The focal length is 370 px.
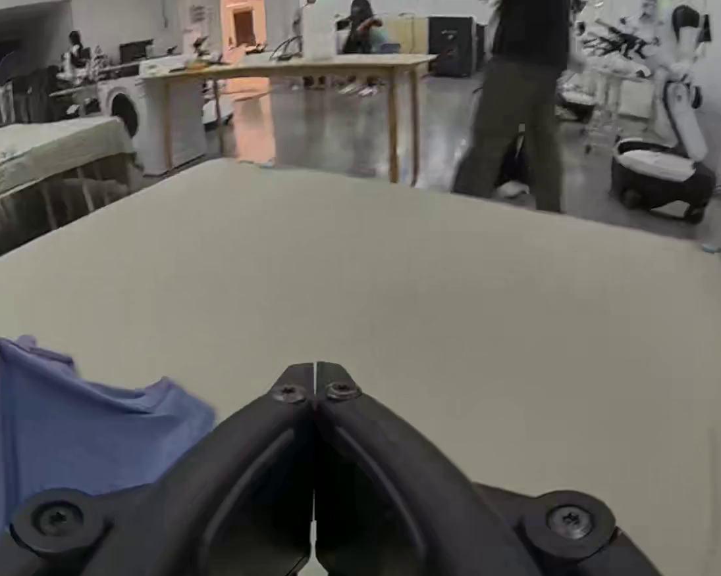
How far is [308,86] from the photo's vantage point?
600.4 cm

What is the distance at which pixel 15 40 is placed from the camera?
129.28 inches

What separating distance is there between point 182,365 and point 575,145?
363.3cm

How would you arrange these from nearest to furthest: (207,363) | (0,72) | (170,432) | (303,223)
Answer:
(170,432) → (207,363) → (303,223) → (0,72)

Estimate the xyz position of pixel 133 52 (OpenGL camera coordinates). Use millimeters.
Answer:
(-4121, 4159, -4943)

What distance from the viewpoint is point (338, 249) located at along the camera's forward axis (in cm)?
71.6

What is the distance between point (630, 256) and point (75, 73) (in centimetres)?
630.4

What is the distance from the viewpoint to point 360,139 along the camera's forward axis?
321.6 centimetres

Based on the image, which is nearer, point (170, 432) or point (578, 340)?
point (170, 432)

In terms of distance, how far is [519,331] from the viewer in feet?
1.73

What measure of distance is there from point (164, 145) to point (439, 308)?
2.42m

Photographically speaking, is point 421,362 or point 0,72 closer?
point 421,362

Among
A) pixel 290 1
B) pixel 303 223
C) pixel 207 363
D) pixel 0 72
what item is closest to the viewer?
pixel 207 363

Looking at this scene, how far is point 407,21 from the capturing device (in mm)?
5966

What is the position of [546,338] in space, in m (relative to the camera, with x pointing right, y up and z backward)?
(0.271, -0.083, -0.511)

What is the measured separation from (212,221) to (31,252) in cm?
47.3

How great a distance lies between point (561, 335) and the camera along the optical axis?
51.4 centimetres

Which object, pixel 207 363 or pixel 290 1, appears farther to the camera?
pixel 290 1

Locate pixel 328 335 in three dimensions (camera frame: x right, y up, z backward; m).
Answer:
(-0.044, -0.067, -0.522)

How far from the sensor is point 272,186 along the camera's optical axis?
0.99m

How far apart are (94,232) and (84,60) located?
5381 mm

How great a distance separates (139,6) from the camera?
15.748 ft

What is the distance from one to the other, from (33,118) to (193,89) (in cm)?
468.5
